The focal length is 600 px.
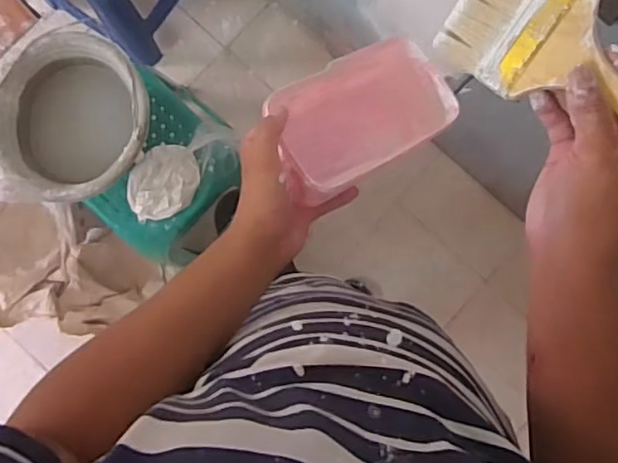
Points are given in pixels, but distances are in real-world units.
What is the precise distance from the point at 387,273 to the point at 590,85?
1186 mm

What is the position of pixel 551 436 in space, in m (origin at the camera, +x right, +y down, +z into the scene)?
(0.170, 0.142, 0.438)

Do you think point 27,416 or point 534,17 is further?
point 27,416

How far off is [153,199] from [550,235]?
2.540ft

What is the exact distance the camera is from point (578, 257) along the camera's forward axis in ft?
1.270

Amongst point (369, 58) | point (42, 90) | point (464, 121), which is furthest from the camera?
point (464, 121)

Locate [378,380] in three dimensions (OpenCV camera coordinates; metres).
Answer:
(0.044, 0.094, 0.393)

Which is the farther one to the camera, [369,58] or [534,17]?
[369,58]

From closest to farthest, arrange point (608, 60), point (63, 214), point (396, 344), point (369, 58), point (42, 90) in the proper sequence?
point (608, 60) < point (396, 344) < point (369, 58) < point (42, 90) < point (63, 214)

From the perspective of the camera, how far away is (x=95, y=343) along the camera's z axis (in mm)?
469

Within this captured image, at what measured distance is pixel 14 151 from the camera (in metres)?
0.908

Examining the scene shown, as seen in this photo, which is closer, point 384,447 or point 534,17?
point 384,447

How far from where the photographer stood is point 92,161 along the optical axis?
1045 mm

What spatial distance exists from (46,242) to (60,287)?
0.184 meters

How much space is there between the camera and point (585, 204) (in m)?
0.375

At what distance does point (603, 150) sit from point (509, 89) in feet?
0.266

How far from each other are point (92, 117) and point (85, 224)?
28.1 centimetres

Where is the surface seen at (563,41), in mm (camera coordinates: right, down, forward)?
(171, -128, 388)

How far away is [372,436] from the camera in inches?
13.85

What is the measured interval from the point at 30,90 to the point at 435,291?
103.6 cm

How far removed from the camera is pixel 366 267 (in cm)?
155.1

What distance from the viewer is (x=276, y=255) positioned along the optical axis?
531mm

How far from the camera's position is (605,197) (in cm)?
37.1
